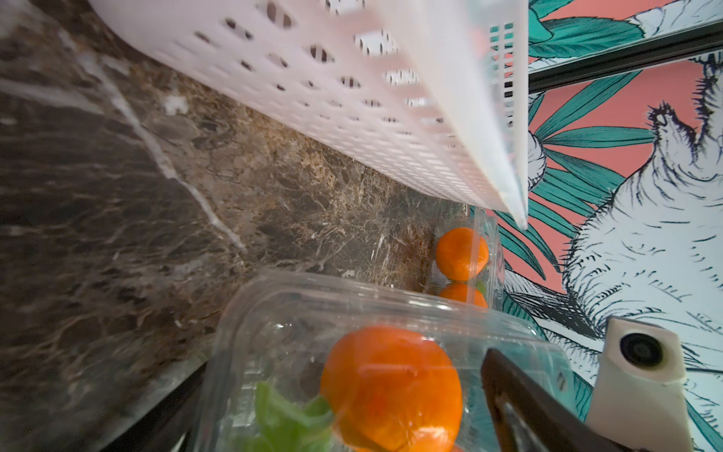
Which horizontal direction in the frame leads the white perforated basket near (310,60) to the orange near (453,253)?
Right
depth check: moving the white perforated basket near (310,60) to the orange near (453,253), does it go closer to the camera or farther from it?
Farther
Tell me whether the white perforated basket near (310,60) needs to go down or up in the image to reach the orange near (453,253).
Down
